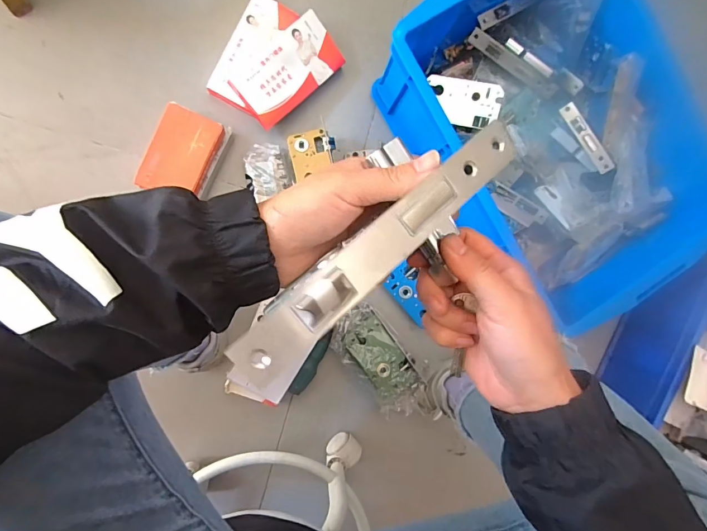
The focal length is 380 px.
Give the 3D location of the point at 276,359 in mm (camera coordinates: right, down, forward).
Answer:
(-122, 148, 600)

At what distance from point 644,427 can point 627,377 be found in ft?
1.136

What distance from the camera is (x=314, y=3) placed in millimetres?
634

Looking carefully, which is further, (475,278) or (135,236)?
(475,278)

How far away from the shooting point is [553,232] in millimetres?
634

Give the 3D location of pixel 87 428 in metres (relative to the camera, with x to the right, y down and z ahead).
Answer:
(-0.177, 0.109, 0.251)

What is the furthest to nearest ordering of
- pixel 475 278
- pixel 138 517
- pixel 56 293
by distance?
pixel 138 517
pixel 475 278
pixel 56 293

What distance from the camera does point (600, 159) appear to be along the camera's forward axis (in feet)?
1.996

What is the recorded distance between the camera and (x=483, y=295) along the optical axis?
21.4 cm

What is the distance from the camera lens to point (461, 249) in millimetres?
218

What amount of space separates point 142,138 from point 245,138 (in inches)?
6.35

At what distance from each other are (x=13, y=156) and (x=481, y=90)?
73.0cm

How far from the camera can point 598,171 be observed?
617mm

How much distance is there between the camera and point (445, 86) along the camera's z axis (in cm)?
60.1

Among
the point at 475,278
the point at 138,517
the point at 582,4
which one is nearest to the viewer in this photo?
the point at 475,278

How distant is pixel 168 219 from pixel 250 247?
4.0 cm

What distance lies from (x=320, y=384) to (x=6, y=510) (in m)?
0.451

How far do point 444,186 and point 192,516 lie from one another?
1.129ft

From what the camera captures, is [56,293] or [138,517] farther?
[138,517]

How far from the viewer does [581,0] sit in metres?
0.575

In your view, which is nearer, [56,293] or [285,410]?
[56,293]

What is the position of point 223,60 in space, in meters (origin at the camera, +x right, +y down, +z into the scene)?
(-0.204, -0.321, 0.599)

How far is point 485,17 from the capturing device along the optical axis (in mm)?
588
